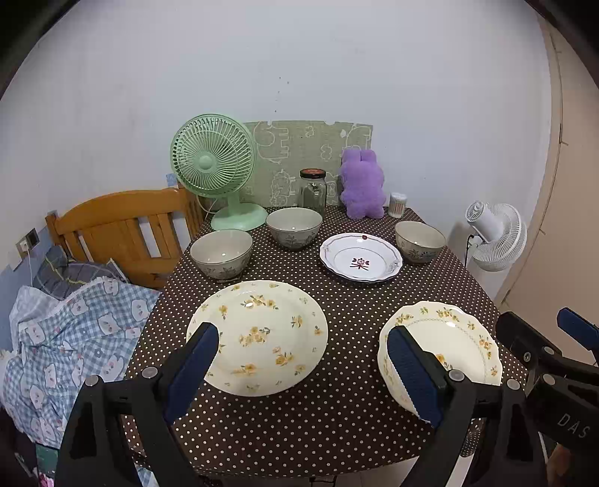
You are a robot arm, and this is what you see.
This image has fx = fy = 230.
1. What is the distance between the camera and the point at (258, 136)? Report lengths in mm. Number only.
596
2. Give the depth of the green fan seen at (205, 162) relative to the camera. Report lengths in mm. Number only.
433
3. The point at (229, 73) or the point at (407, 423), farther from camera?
point at (229, 73)
